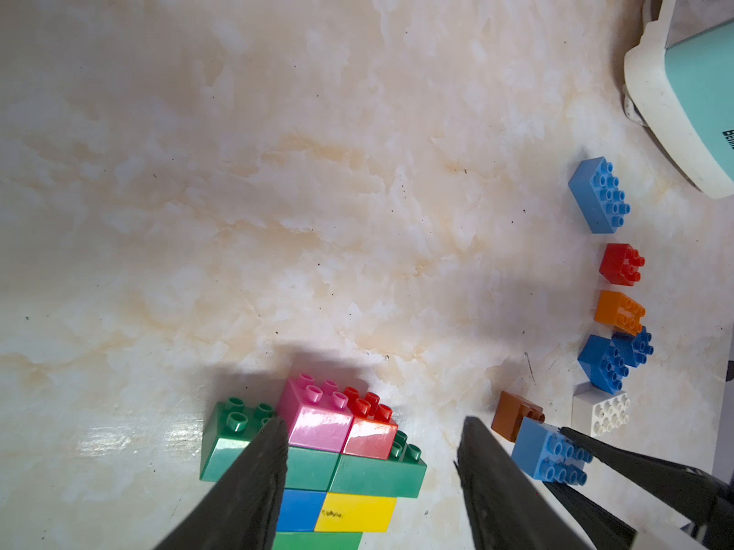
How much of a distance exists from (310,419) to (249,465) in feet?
0.28

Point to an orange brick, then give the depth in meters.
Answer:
(619,311), 0.308 meters

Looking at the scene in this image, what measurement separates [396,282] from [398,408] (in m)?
0.08

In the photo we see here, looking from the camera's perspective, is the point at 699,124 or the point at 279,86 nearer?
the point at 279,86

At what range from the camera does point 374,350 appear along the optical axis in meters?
0.21

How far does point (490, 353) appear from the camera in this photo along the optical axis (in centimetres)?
25.6

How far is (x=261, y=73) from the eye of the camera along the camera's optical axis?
0.520ft

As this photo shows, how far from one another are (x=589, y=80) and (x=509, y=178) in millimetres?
144

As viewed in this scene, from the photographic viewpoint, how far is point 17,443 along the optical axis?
0.13 meters

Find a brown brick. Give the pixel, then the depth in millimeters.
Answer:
[515, 415], 253 millimeters

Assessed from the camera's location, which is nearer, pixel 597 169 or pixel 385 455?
pixel 385 455

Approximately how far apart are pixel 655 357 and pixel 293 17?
0.52m

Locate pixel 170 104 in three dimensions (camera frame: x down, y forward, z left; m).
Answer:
(-0.075, 0.143, 0.092)

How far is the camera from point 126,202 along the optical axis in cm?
13.9

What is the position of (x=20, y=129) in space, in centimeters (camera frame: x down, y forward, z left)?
(-5.4, 12.2, 13.8)

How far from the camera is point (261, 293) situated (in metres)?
0.17

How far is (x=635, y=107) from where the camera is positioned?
1.030ft

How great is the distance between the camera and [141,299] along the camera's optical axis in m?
0.15

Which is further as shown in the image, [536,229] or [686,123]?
[686,123]
